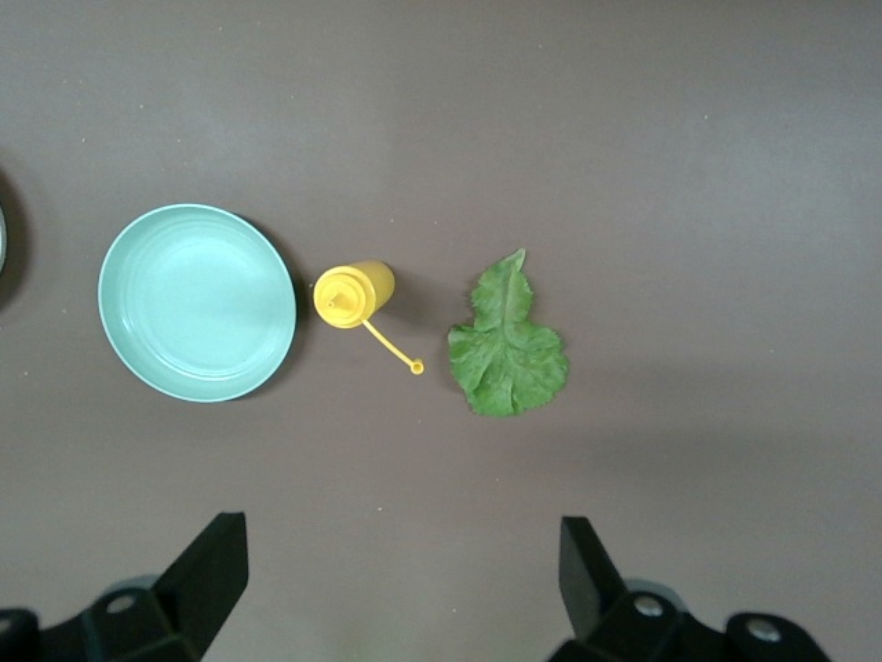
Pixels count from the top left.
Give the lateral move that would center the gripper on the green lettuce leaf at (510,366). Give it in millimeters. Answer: Estimate: 82 mm right.
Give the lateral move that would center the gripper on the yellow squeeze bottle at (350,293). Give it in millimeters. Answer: Estimate: 56 mm left.
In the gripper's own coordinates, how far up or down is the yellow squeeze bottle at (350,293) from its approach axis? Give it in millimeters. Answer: It's 62 mm up.
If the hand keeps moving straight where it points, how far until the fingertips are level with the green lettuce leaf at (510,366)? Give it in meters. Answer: 0.383 m forward.
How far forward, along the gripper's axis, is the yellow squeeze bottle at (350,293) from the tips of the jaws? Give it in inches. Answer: 9.4 in in the pointing direction.
